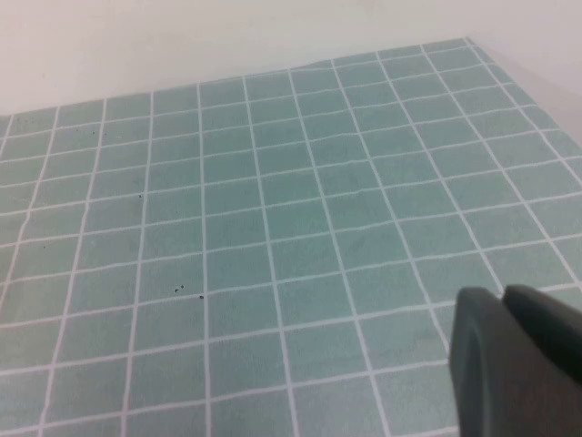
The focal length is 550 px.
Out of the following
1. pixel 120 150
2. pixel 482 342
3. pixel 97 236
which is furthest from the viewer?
pixel 120 150

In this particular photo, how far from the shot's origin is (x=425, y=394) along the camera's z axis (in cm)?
30.6

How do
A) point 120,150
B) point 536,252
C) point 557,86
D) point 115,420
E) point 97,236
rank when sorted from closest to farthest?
point 115,420
point 536,252
point 97,236
point 120,150
point 557,86

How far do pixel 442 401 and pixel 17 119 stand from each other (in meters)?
0.50

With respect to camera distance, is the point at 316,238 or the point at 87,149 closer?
the point at 316,238

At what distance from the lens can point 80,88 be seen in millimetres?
584

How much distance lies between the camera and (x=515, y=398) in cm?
7.0

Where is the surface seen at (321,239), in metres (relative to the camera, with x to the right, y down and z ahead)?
(0.028, 0.011, 0.402)

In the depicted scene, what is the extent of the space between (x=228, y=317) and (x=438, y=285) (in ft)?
0.46

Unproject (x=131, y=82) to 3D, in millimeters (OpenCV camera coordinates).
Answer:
(-162, -151, 587)

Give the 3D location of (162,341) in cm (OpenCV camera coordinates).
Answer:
(-7.7, 7.4, 34.9)

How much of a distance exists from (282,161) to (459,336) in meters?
0.38

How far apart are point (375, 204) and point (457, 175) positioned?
2.92 inches

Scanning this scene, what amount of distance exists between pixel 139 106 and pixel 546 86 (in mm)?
448

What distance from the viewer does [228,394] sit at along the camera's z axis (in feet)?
1.04

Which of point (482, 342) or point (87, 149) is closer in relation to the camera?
point (482, 342)

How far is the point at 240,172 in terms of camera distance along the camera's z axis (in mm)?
472

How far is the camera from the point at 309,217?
0.42m

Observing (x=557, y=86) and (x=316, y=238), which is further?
(x=557, y=86)

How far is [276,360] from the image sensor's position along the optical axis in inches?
13.00

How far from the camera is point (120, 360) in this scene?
0.34m

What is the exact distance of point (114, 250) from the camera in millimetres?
416

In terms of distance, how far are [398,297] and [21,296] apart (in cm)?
26.1
